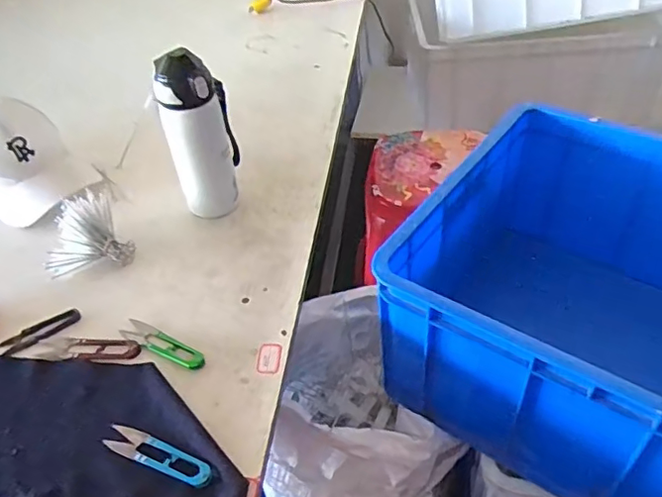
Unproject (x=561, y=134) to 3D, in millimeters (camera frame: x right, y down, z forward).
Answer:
(323, -160, 802)

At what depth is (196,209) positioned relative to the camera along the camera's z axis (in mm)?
772

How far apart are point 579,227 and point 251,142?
504 millimetres

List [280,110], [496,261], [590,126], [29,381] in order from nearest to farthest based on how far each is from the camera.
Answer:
[29,381]
[590,126]
[496,261]
[280,110]

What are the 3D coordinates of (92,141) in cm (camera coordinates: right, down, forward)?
(-37.9, -17.1, 90.7)

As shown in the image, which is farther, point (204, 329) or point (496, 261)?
point (496, 261)

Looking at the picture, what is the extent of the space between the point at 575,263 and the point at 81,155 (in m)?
0.767

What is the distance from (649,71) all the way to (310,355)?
1.048 m

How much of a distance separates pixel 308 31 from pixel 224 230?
1.948ft

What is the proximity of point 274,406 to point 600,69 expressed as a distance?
116.0 cm

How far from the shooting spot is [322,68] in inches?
41.45

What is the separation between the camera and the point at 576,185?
0.812 metres

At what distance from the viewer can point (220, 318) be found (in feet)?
2.185

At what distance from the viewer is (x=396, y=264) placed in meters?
0.639

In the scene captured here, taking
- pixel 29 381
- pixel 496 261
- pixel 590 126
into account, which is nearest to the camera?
pixel 29 381

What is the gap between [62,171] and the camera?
2.838 feet

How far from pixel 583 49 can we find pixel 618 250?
2.247 ft

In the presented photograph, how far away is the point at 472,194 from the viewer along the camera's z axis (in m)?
0.754

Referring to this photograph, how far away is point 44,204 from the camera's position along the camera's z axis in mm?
848

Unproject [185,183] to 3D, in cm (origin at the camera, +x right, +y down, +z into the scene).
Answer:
(-19.1, -8.5, 74.9)

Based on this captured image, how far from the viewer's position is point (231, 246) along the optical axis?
76.3 centimetres

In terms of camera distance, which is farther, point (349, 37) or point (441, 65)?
point (441, 65)

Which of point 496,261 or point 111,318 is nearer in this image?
point 111,318
